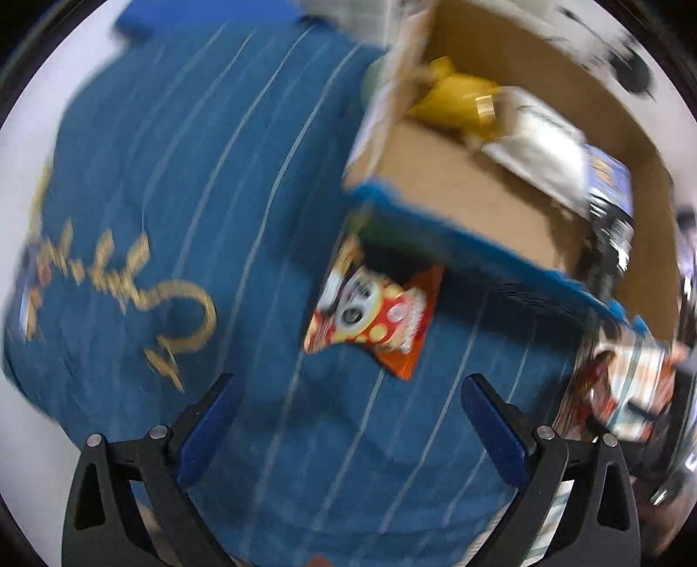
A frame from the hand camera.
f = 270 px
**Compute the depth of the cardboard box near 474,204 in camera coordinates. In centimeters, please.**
20.9

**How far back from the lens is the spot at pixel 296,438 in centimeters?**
19.8

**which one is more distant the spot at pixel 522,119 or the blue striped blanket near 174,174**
blue striped blanket near 174,174

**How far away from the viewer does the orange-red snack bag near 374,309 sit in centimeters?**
17.1

